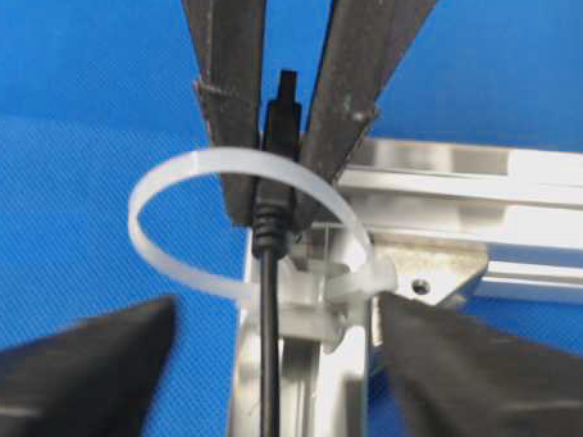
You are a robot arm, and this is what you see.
Input: Need the closer of the surface at (71, 174) and the surface at (238, 403) to the camera.
Output: The surface at (238, 403)
Input: From the camera, how far is the surface at (527, 291) in inches? Roughly is fine.
Output: ~8in
Input: Check whether the surface at (509, 217) lies at a greater depth than the surface at (73, 118). True or false?
Output: False
